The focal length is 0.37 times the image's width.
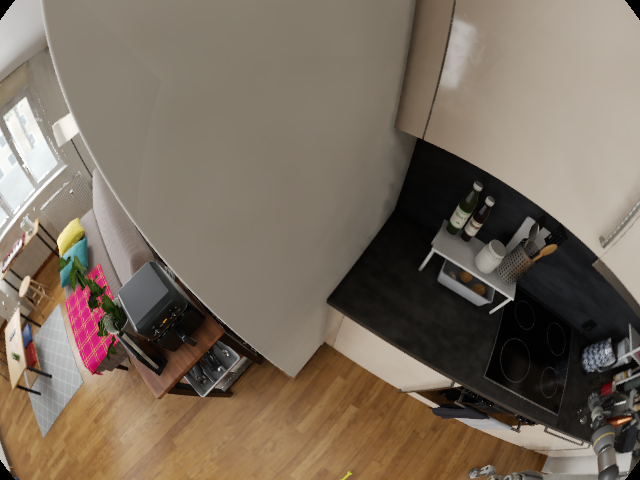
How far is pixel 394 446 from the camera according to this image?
3.621ft

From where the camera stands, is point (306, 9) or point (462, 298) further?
point (462, 298)

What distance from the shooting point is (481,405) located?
0.71 metres

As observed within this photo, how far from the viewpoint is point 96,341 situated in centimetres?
102.1

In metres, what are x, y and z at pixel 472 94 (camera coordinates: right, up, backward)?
(0.314, 0.299, -0.344)

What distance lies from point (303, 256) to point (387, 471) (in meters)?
1.70

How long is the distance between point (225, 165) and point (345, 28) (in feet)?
0.73

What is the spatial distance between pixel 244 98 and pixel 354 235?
582 millimetres

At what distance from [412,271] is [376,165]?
21.60 inches

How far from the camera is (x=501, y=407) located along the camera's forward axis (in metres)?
0.61

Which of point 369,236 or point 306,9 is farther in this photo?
point 369,236

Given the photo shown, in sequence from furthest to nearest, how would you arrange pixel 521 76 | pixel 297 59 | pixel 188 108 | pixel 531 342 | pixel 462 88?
pixel 531 342, pixel 462 88, pixel 521 76, pixel 297 59, pixel 188 108

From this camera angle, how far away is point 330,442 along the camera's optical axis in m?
1.15

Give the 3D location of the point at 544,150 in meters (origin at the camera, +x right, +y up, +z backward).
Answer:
(0.468, 0.187, -0.301)

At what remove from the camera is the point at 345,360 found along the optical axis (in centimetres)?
151.6

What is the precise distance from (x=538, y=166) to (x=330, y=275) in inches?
25.39

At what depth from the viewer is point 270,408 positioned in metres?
1.28

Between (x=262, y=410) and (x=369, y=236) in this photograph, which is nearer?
(x=369, y=236)

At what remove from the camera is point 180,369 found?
0.66 m

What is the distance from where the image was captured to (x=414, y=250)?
0.99 metres

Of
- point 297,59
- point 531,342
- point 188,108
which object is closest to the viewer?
point 188,108

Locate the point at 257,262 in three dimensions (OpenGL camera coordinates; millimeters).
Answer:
(-90, -32, -328)

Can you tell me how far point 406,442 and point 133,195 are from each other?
1.89 m
